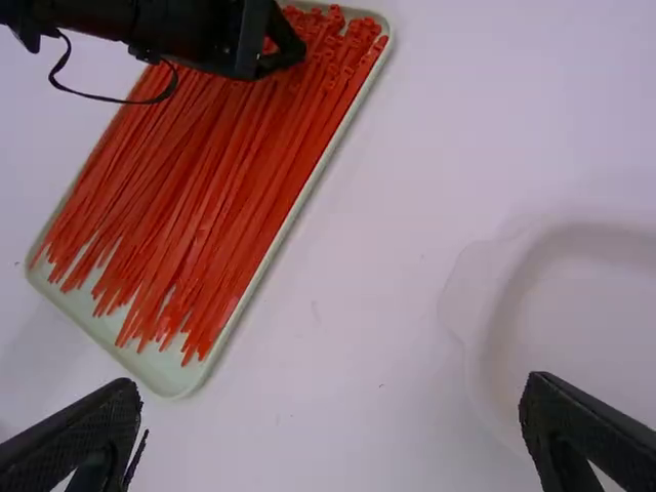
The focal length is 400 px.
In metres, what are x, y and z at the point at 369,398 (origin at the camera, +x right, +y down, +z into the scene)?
(0.027, 0.100, 0.272)

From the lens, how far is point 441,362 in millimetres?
263

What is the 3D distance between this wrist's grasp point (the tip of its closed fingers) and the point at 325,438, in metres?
0.201

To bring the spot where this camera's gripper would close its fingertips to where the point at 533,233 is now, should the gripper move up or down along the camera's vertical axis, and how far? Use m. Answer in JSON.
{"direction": "up", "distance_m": 0.045}

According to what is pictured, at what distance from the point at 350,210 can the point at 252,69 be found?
0.407ft

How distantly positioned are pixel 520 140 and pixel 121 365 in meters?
0.362

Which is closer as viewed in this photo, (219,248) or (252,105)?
(219,248)

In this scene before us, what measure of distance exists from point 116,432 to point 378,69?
332 mm

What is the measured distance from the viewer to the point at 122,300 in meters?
0.364

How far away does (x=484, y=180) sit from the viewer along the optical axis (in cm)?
28.9

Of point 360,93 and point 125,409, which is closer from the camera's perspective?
point 125,409

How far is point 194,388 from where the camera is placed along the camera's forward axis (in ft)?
1.020

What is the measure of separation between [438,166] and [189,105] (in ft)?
0.846

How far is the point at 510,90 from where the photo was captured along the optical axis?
11.91 inches

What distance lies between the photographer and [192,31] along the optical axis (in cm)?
25.8

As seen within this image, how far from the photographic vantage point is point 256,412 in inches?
11.62

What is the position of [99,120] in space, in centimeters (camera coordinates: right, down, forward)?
(-26.3, -15.0, 45.7)

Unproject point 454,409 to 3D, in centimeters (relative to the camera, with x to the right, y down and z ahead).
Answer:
(7.9, 10.0, 25.2)

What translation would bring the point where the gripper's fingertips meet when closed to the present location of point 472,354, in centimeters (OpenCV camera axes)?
(7.7, 2.2, 12.5)

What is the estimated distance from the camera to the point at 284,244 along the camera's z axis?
1.078 feet

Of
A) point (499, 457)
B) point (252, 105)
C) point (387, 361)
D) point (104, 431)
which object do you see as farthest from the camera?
point (252, 105)

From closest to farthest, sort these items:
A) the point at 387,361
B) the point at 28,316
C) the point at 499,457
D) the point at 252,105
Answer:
the point at 499,457 → the point at 387,361 → the point at 252,105 → the point at 28,316

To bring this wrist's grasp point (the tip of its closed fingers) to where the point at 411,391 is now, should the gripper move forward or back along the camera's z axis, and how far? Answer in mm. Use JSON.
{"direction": "forward", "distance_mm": 169}

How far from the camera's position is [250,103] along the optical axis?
14.58 inches

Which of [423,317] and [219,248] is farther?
[219,248]

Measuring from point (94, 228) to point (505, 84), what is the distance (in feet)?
1.306

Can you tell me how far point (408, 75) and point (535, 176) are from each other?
13.7 centimetres
